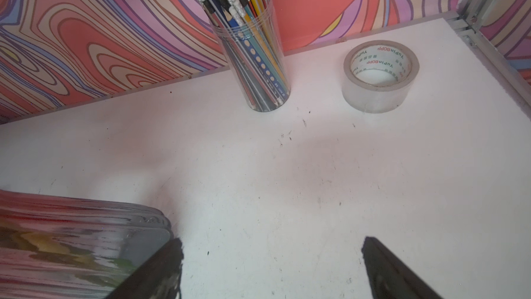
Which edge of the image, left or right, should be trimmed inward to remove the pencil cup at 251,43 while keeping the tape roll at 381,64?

Left.

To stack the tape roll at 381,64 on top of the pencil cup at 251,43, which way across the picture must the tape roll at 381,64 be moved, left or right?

Left.

